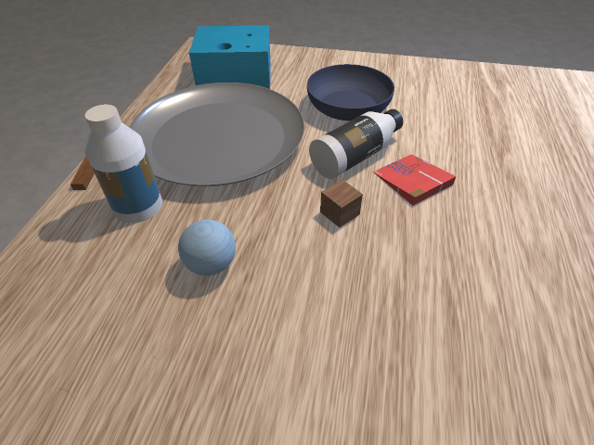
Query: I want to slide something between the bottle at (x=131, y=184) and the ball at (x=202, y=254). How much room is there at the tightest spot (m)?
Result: 0.078
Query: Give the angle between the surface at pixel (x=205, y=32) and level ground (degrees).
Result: 0
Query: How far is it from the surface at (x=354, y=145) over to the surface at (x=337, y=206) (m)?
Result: 0.096
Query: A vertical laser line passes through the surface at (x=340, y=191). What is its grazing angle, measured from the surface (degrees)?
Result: 90
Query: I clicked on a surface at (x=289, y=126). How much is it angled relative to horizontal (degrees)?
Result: 26
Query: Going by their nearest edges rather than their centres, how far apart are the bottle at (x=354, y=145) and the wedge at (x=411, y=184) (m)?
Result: 0.019
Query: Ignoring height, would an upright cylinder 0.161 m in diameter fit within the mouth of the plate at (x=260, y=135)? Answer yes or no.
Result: yes
